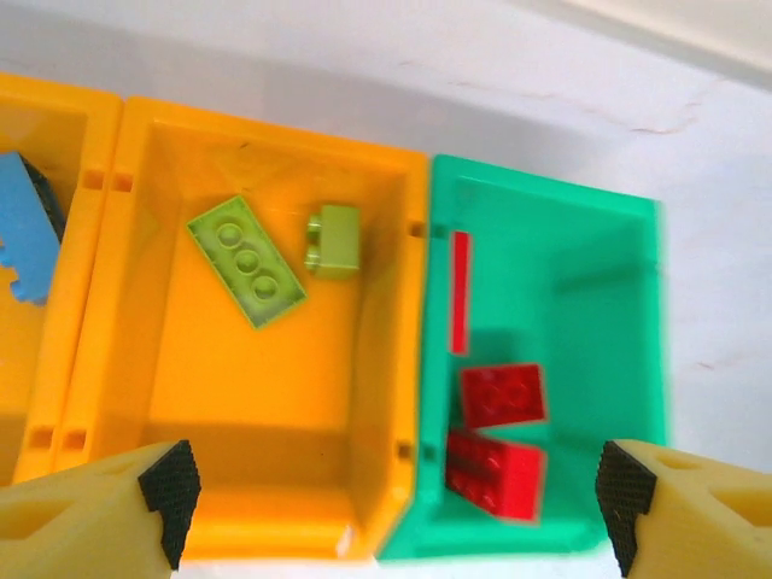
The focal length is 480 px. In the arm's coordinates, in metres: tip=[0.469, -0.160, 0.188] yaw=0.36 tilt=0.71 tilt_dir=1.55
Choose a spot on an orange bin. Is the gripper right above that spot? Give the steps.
Orange bin: pixel (241, 385)
Going straight down, the gripper lands at: (300, 417)
Offset right in the picture ≈ -0.030 m
Offset up in the picture ≈ 0.017 m
Picture right, in the arm's axes = (cos(yaw), sin(yaw)) = (cos(0.36), sin(0.36)) = (0.936, 0.352)
Picture up, in the arm's axes = (-sin(yaw), cos(yaw)) = (-0.352, 0.936)
Move = offset right × picture right + offset up × picture up = -0.030 × (0.936, 0.352) + 0.017 × (-0.352, 0.936) = (-0.034, 0.005) m
New position = tip + move = (0.469, -0.160) + (-0.034, 0.005) = (0.435, -0.155) m
Distance to move = √((-0.034)² + 0.005²) = 0.034 m
Lined up (within 0.02 m)? 0.034 ≥ 0.02, so no
